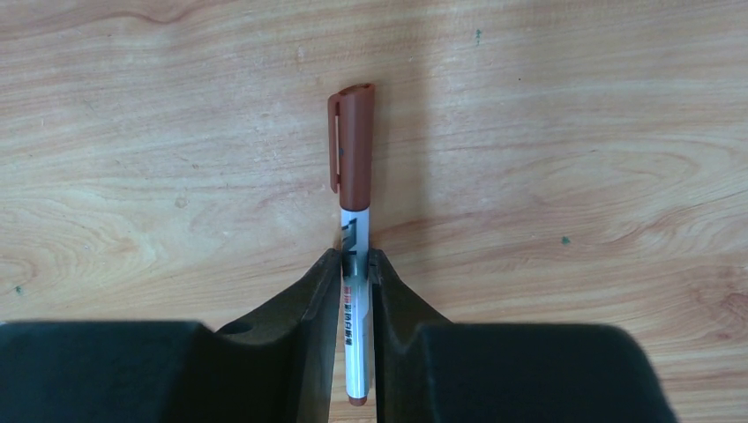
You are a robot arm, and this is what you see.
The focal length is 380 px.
How far does the arm still need to advance before the fingertips are even with the marker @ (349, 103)?
About 1.9 centimetres.

